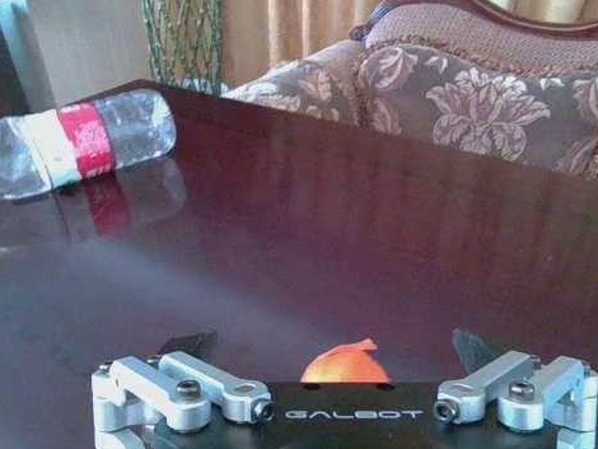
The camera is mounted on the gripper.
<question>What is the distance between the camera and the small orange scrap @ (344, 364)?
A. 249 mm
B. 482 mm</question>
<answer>A</answer>
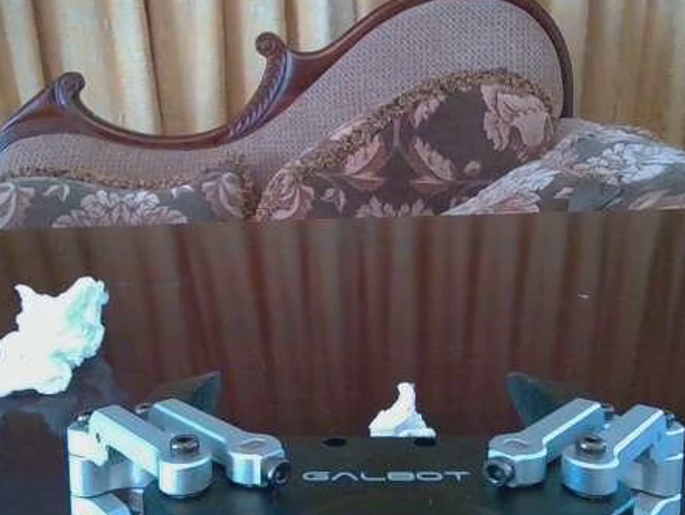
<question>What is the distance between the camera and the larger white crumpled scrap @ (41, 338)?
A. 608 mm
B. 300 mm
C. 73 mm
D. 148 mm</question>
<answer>B</answer>
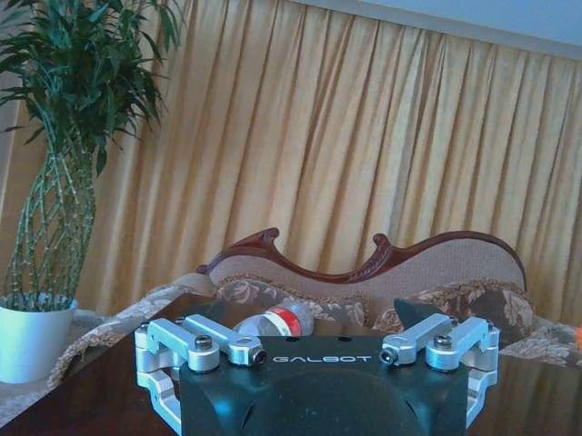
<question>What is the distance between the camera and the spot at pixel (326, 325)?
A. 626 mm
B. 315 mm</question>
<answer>A</answer>
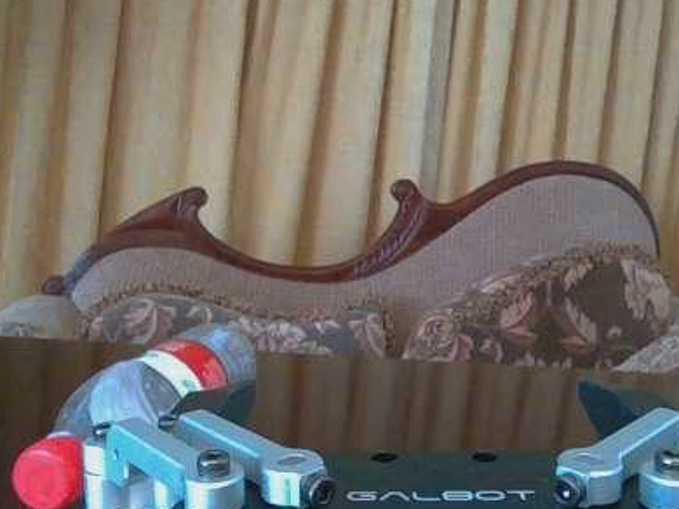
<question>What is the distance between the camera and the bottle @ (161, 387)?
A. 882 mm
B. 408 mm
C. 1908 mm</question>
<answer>B</answer>
